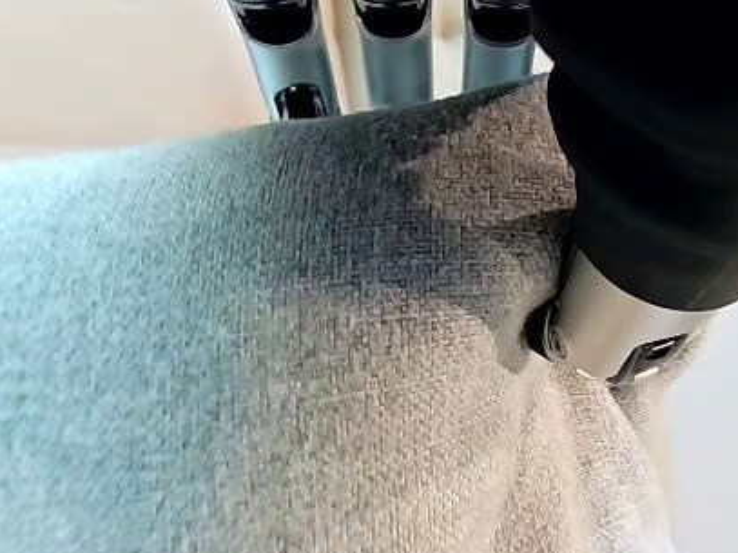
depth from camera for the surface at (675, 332)
Tell me briefly.
=> Roughly 7.5 centimetres.
Depth reading at the surface at (73, 263)? Tell me briefly.
=> Approximately 10.7 centimetres.
For this image, determine the depth of the surface at (155, 546). Tell me briefly.
=> Estimated at 9.6 centimetres.
Let me know the depth of the surface at (316, 194). Tell me briefly.
=> Estimated at 9.0 centimetres.
